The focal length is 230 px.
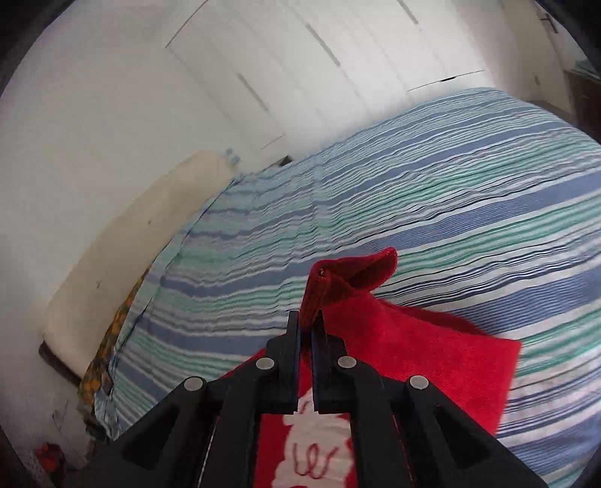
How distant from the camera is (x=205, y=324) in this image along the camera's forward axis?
635 millimetres

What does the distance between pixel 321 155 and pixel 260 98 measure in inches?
40.08

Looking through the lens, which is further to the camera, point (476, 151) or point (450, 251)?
point (476, 151)

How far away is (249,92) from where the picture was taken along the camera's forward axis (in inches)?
62.04

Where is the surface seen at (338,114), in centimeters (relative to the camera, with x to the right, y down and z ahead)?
(28.2, -115.8, 159.8)

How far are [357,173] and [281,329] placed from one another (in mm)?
609

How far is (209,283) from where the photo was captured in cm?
80.5

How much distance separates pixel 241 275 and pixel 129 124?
1.480m

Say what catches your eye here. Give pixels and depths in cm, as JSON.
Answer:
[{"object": "bed cover", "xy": [450, 187], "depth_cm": 43.9}]

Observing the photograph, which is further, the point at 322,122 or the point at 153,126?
the point at 322,122

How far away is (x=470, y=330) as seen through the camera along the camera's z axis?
23.3cm

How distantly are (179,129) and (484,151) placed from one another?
74.37 inches

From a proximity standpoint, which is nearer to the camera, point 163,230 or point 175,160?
point 163,230

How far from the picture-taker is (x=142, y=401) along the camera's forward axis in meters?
0.490

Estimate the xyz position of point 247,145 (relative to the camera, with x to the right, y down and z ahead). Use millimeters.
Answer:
(-538, -1073, 1972)

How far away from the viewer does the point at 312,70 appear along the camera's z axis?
1.355 m

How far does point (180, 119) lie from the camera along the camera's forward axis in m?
1.402

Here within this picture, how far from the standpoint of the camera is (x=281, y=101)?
1605mm
